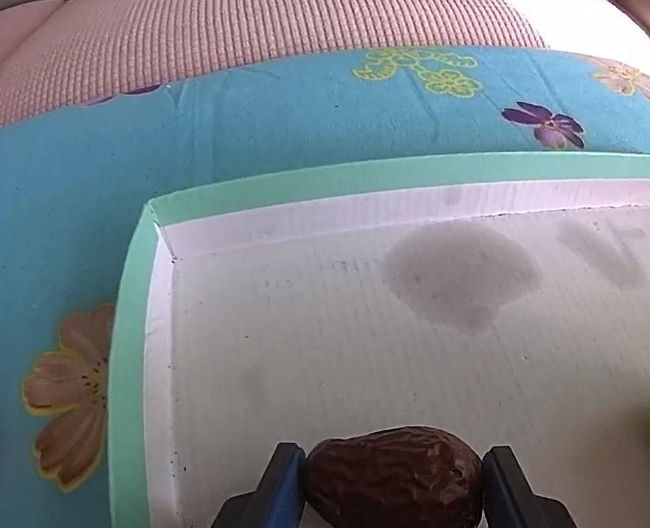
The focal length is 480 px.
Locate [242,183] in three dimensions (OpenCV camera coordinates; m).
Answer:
(-0.029, -0.028, 0.164)

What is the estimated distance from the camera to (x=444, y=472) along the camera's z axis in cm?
9.5

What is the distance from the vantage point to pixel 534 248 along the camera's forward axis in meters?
0.178

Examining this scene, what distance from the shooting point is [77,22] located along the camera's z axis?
0.400m

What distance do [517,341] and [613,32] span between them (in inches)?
16.37

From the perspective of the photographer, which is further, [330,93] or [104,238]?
[330,93]

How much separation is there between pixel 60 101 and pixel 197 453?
0.313m

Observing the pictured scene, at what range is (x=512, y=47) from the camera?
11.99 inches

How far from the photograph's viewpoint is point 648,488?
4.48 inches

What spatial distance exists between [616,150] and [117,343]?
0.850 feet

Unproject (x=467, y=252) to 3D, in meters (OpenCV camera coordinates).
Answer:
(0.054, -0.005, 0.177)

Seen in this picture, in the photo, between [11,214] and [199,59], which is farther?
[199,59]

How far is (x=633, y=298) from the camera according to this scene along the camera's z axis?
0.161m

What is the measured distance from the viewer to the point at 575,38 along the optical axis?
0.366 meters

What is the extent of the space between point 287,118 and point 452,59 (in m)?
0.126

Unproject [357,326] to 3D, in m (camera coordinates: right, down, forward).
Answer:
(0.011, 0.021, 0.158)

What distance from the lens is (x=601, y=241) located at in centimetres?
18.0

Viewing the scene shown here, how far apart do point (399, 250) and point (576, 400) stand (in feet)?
0.277

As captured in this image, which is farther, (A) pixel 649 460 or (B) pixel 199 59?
(B) pixel 199 59

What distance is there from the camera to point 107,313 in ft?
0.569

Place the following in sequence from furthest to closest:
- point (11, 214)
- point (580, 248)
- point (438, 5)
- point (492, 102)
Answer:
point (438, 5) > point (492, 102) > point (11, 214) > point (580, 248)

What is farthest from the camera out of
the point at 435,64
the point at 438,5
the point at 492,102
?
the point at 438,5

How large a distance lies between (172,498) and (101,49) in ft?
1.189
